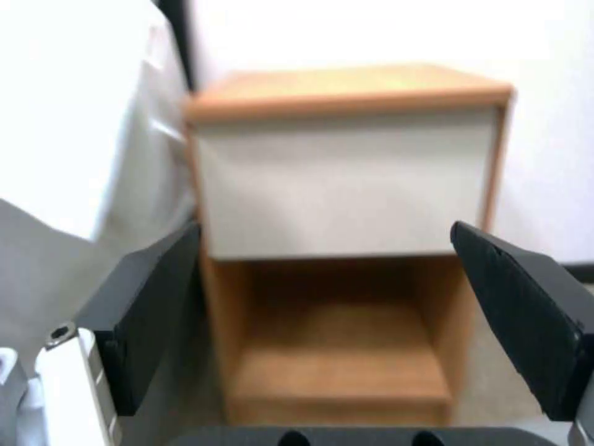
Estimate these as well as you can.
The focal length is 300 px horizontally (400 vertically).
Q: Distance of the surface at column 299, row 316 relative to the worktop seen at column 347, row 180?
A. 559 millimetres B. 329 millimetres
A: B
Q: Give me the direct distance from the surface at column 541, row 76 to the surface at column 557, row 199.
A. 231 millimetres B. 111 millimetres
A: A
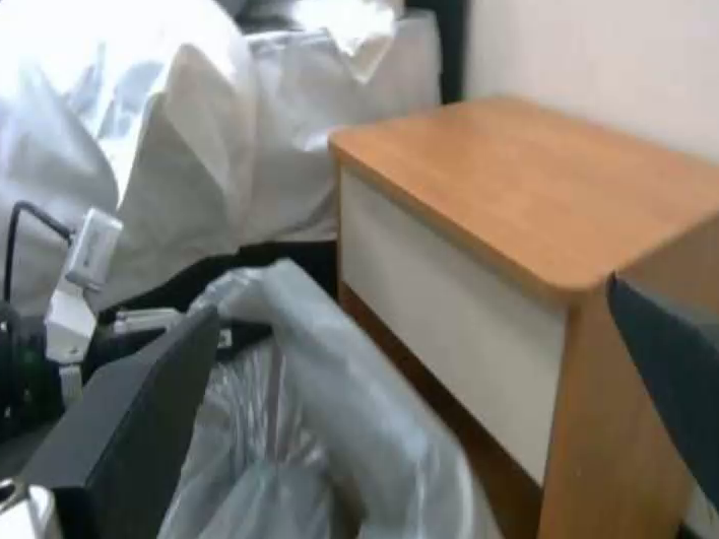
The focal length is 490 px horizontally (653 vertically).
Q: Distance of the surface at column 77, row 535 relative to the table seen at column 539, row 187?
A. 494 millimetres B. 273 millimetres
A: A
Q: Give me the direct distance from the surface at column 22, row 3 to the surface at column 713, row 86.
A. 790 millimetres B. 1642 millimetres C. 380 millimetres
A: A
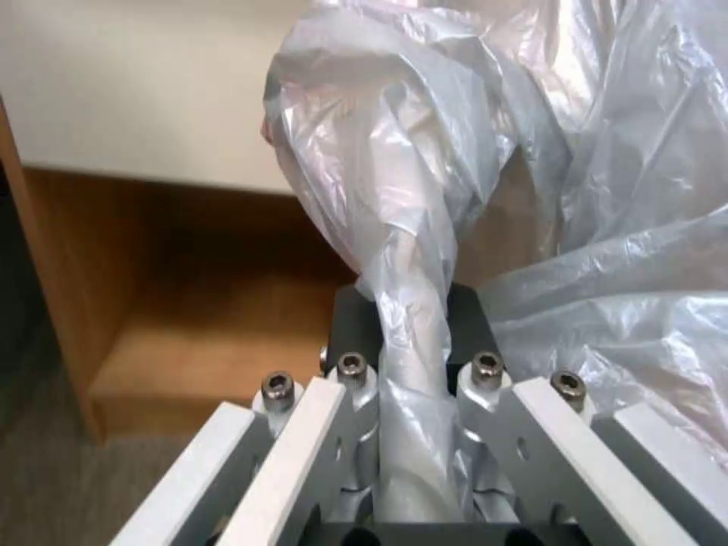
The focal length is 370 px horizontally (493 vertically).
Q: Distance of the surface at column 592, row 470 relative to the bag seen at column 424, row 152?
A. 119 millimetres B. 78 millimetres
A: B
Q: Give me the direct distance from the surface at column 20, row 484 to the surface at column 525, row 418.
A. 554 millimetres B. 1079 millimetres
A: A
